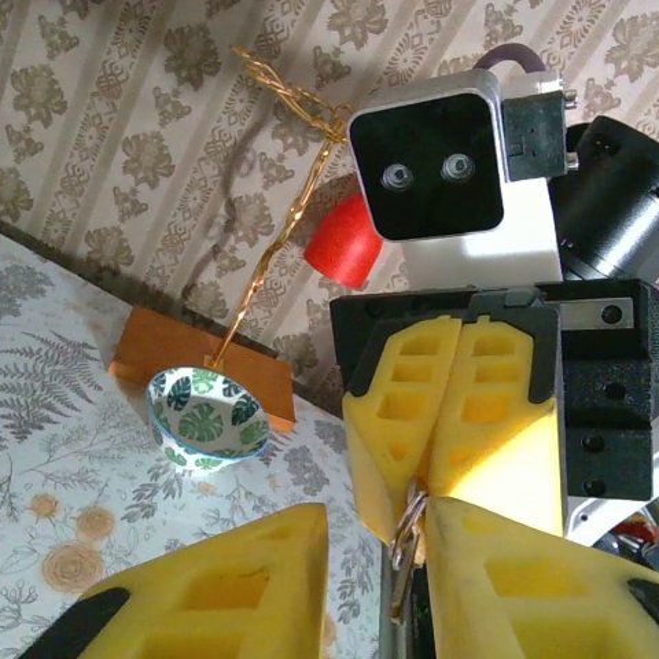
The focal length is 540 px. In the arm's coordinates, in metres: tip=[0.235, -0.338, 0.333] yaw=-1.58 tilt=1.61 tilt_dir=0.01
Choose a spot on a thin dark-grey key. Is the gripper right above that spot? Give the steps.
Thin dark-grey key: at (404, 534)
Spot straight below the gripper: below the image
Error right in the image ~ 0.006 m
Error up in the image ~ 0.002 m
Image right, in the arm's axes = (cos(yaw), sin(yaw)) = (cos(-1.58), sin(-1.58)) = (-0.009, -1.000)
Image up, in the arm's axes = (-sin(yaw), cos(yaw)) = (1.000, -0.009)
Move = error right * image right + error up * image up = 0.006 * (-0.009, -1.000) + 0.002 * (1.000, -0.009) = (0.002, -0.006) m
New position = tip + move = (0.235, -0.338) + (0.002, -0.006) = (0.237, -0.344) m
Length of the move = sqrt(0.002**2 + (-0.006)**2) = 0.006 m
Lined up (within 0.02 m)? 0.006 < 0.02, so yes
